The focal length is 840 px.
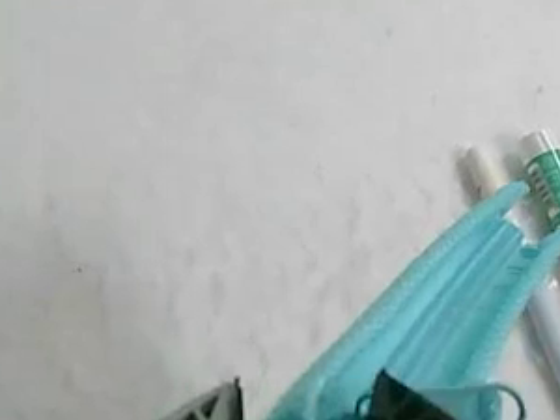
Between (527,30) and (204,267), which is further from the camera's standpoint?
(527,30)

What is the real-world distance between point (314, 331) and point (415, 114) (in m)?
0.124

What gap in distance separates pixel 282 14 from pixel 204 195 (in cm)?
11.0

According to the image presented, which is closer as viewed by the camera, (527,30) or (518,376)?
(518,376)

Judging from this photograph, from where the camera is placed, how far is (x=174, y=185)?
14.84 inches

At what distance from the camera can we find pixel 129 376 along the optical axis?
338 millimetres

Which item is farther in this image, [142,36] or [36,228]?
[142,36]

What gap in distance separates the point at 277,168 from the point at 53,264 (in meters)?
0.109

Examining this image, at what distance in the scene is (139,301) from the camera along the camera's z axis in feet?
1.153

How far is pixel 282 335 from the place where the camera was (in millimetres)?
356

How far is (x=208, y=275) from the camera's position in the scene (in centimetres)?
36.2

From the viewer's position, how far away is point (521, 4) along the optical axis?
0.455 metres

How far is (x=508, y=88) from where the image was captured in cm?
43.0

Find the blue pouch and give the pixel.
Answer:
(435, 295)

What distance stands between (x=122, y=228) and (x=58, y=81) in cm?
7.9

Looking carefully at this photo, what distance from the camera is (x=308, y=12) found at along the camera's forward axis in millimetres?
430

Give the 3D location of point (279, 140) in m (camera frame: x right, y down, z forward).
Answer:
(0.000, -0.032, 0.396)

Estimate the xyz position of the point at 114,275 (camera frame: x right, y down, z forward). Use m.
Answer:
(-0.069, 0.028, 0.354)
